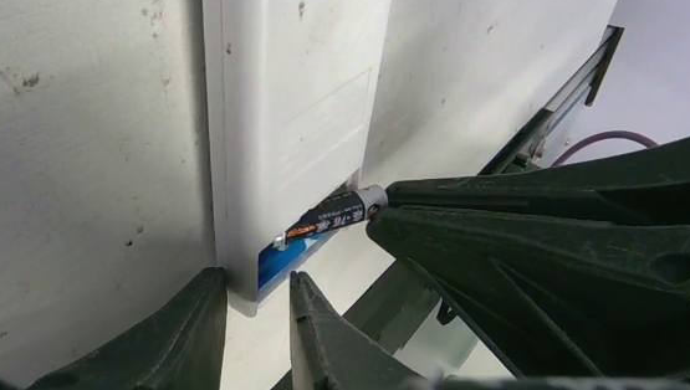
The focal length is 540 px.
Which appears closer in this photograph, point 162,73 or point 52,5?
point 52,5

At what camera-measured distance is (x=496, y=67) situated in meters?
0.31

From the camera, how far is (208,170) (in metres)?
0.13

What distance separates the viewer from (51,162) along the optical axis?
92 millimetres

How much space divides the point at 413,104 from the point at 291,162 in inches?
4.43

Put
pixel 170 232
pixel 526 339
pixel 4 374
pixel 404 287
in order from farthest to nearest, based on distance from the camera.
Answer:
pixel 404 287 > pixel 526 339 > pixel 170 232 > pixel 4 374

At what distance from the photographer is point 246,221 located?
0.13 meters

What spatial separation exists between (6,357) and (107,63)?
0.208 ft

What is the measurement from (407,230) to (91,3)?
10.6 centimetres

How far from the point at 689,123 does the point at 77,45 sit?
0.68 m

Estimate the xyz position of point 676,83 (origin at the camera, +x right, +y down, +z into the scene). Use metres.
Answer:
(0.348, -0.117, 0.621)

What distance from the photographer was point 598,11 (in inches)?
19.18

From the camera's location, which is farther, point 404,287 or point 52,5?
point 404,287

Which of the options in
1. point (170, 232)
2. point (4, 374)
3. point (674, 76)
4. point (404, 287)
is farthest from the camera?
point (674, 76)

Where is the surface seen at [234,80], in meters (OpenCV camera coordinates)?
(-0.022, -0.023, 0.106)

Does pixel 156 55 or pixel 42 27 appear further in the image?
pixel 156 55

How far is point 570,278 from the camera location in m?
0.15

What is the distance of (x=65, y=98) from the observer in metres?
0.09

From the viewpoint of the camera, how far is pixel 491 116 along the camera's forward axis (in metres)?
0.34

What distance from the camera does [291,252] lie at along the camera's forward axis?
158 millimetres

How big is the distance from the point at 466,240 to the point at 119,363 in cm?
10.4

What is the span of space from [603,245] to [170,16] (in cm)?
11.5

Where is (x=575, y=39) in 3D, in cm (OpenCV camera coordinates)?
(17.8, -12.2, 45.2)
